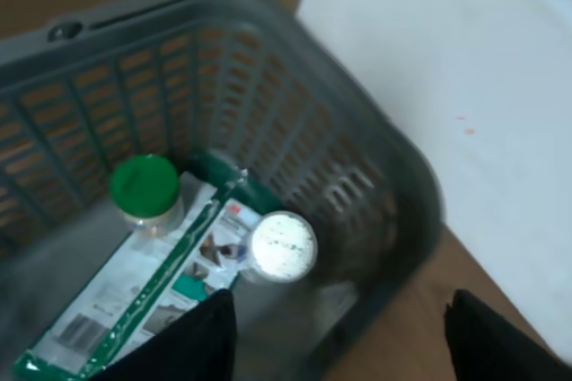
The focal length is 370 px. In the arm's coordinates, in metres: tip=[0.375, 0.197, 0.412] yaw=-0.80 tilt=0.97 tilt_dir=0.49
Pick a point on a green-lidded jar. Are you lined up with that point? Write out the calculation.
Green-lidded jar: pixel (143, 178)
Spot straight below the gripper: (210, 346)
Error right in the image ≈ -0.100 m
Error up in the image ≈ 0.160 m
Image right, in the arm's axes = (cos(yaw), sin(yaw)) = (cos(-0.80), sin(-0.80)) = (0.697, -0.717)
Image up, in the arm's axes = (-sin(yaw), cos(yaw)) = (0.717, 0.697)
Move = error right × image right + error up × image up = -0.100 × (0.697, -0.717) + 0.160 × (0.717, 0.697) = (0.045, 0.183) m
Goal = tip + move = (0.375, 0.197) + (0.045, 0.183) = (0.420, 0.380) m
Distance to move = √(0.045² + 0.183²) = 0.188 m
Lined up (within 0.02 m)? 0.188 ≥ 0.02, so no
